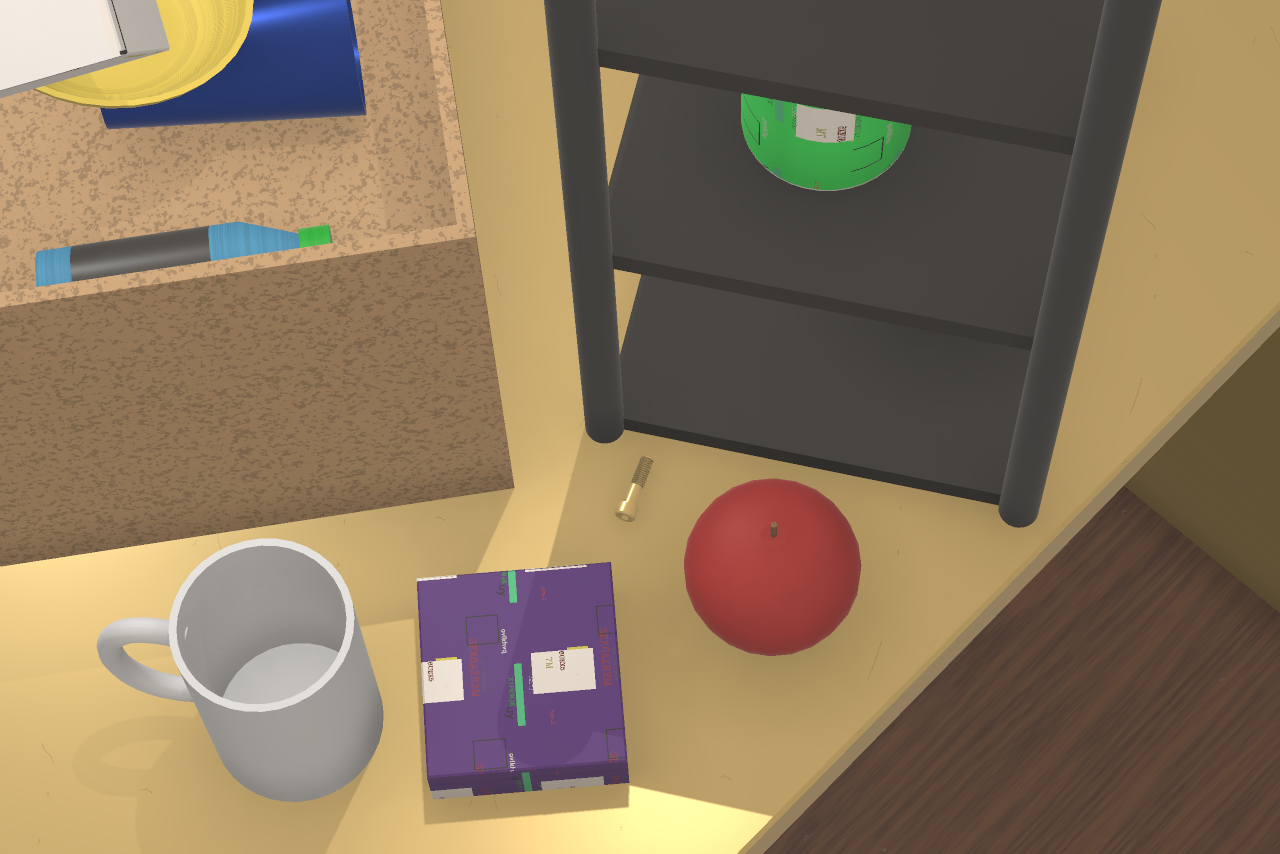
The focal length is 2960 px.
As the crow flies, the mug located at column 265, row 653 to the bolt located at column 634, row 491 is 17 cm.
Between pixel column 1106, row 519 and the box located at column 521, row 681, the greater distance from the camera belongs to pixel column 1106, row 519.
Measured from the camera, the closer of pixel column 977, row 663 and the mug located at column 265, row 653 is the mug located at column 265, row 653.
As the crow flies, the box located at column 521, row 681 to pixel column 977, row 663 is 102 cm.
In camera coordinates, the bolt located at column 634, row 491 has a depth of 125 cm.
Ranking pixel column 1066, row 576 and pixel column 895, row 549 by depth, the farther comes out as pixel column 1066, row 576.
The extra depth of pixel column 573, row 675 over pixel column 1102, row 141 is 23 cm.
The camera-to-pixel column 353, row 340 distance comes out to 111 cm.
